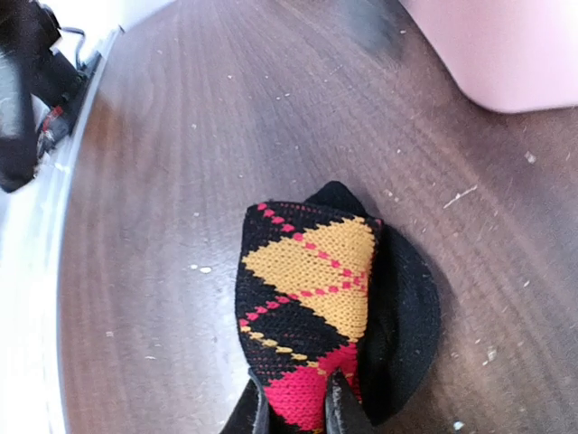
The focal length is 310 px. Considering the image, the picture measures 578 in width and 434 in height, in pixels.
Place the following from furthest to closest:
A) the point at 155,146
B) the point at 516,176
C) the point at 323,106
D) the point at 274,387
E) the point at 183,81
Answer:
1. the point at 183,81
2. the point at 155,146
3. the point at 323,106
4. the point at 516,176
5. the point at 274,387

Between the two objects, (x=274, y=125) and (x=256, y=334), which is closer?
(x=256, y=334)

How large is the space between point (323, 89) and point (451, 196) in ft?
0.31

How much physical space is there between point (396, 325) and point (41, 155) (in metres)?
0.38

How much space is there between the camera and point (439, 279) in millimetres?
104

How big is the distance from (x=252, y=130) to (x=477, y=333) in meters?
0.15

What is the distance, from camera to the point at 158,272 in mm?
144

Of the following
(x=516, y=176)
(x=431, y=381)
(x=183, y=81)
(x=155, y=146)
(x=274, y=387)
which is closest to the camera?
(x=274, y=387)

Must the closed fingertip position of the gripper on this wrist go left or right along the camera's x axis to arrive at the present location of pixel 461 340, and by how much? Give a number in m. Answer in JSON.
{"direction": "right", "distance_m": 0.059}

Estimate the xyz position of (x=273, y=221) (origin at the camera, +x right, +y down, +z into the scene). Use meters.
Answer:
(-0.006, 0.002, 0.084)

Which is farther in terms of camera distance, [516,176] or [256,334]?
[516,176]

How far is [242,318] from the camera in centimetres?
7.9

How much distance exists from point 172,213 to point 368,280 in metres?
0.12

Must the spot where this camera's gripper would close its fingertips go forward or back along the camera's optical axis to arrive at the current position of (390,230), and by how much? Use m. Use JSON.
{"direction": "forward", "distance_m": 0.023}

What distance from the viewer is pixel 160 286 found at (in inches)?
5.52

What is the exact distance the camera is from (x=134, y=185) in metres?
0.18

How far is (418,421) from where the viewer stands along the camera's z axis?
0.08m

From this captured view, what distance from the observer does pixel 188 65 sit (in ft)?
0.76

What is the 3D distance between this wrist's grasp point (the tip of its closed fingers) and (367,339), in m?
0.03

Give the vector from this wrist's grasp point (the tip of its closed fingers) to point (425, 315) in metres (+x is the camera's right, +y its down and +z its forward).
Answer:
(0.043, -0.021, 0.001)

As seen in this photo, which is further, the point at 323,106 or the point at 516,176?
the point at 323,106

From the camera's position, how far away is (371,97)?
15.3 centimetres

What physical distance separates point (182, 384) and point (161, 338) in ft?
0.08

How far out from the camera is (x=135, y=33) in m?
0.35

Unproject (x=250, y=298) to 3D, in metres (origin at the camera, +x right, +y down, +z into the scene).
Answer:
(-0.011, 0.022, 0.080)

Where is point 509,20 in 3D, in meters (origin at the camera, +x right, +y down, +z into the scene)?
(0.079, -0.070, 0.076)

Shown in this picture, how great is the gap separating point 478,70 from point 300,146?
9.5cm
